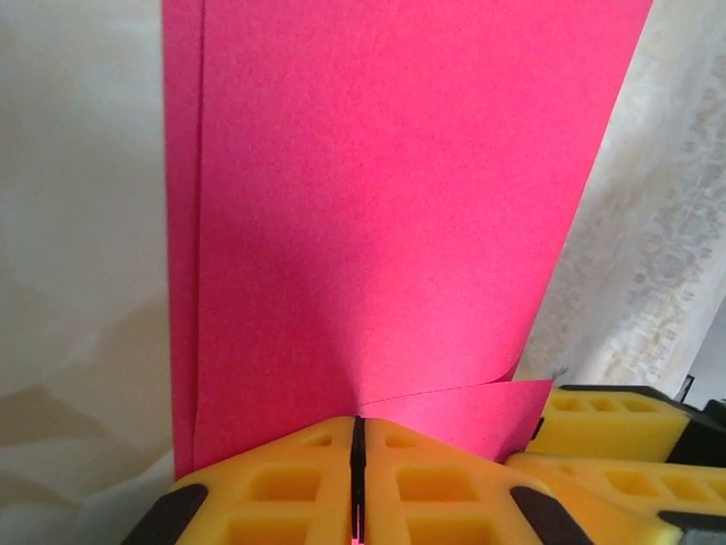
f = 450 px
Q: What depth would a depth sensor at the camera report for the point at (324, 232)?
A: 6.9 centimetres
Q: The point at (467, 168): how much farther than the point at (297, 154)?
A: 2.6 centimetres
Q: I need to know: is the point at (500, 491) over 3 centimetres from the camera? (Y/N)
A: Y
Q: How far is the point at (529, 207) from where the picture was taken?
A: 10.7 centimetres
